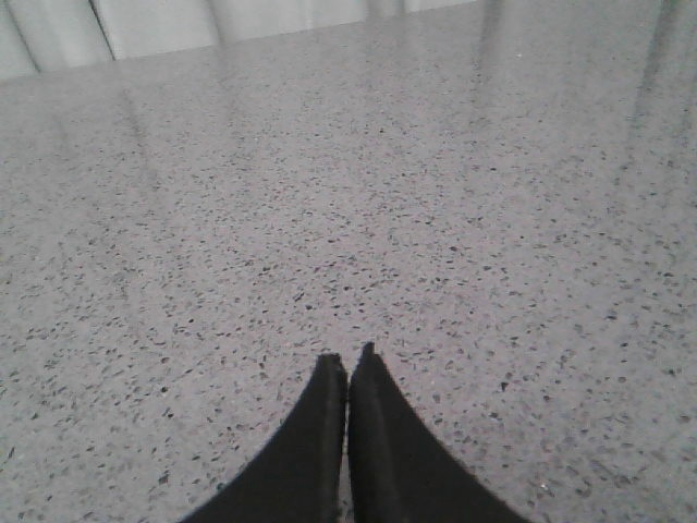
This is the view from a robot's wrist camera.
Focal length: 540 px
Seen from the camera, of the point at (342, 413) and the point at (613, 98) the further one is the point at (613, 98).
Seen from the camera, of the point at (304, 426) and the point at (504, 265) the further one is the point at (504, 265).
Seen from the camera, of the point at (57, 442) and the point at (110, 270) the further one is the point at (110, 270).
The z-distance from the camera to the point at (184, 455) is 15.5 cm.
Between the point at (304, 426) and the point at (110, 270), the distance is 18.0 cm.
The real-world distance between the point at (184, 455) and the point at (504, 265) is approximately 13.2 cm.
